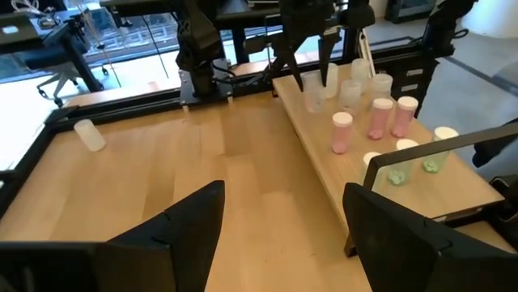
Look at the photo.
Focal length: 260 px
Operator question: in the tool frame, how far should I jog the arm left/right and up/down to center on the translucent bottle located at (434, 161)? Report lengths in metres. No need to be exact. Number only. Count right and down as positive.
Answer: [0.22, 0.08]
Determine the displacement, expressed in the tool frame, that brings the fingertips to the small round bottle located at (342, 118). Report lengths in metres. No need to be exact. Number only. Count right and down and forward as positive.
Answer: [0.10, 0.03, 0.27]
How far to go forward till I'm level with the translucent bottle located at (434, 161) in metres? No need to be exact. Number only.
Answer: 0.23
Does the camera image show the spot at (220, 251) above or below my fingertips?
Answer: below
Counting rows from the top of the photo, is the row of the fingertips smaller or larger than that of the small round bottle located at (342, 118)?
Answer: larger
